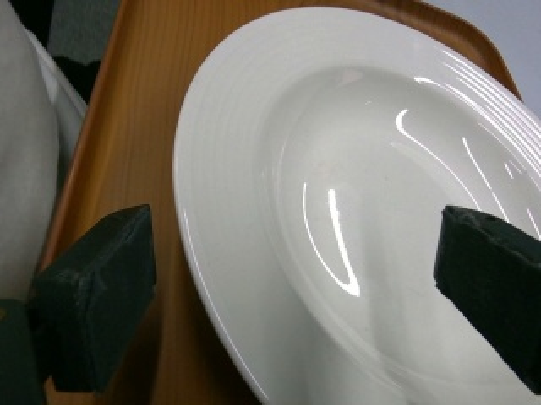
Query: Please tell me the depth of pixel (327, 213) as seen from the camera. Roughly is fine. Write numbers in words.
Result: One hundred sixty-five millimetres.
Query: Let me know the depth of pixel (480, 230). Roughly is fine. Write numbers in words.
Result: Eighty-three millimetres.
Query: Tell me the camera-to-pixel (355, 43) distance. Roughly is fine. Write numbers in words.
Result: One hundred seventy-nine millimetres.
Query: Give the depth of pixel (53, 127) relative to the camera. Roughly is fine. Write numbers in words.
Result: One hundred thirty-five millimetres.
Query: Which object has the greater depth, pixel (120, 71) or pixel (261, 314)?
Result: Pixel (120, 71).
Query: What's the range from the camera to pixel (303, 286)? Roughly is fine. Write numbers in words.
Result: One hundred forty-three millimetres.
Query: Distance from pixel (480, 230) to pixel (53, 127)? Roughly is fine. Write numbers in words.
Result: One hundred forty-three millimetres.
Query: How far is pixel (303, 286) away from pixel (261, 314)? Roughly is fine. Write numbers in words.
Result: Forty-three millimetres.
